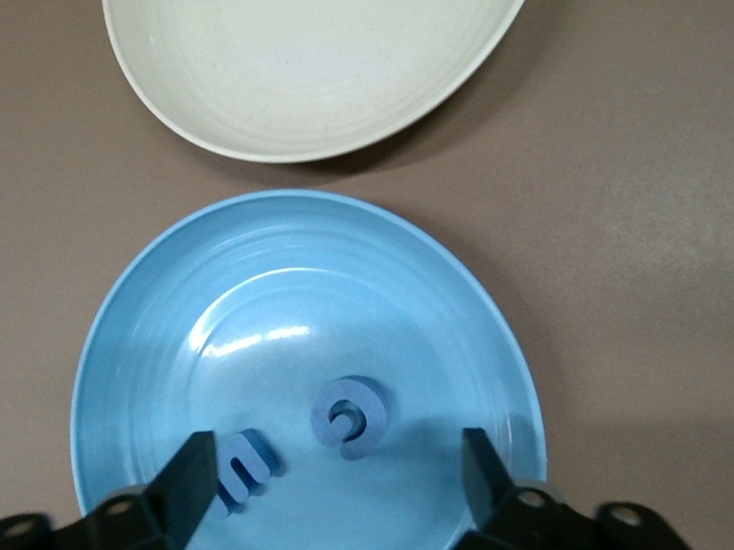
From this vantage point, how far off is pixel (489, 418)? 6.6 inches.
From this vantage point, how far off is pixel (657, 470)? 6.4 inches.
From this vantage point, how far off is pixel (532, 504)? 4.0 inches.
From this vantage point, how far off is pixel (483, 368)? 6.6 inches.
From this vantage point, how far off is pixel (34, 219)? 9.7 inches.
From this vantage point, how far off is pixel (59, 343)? 9.4 inches.
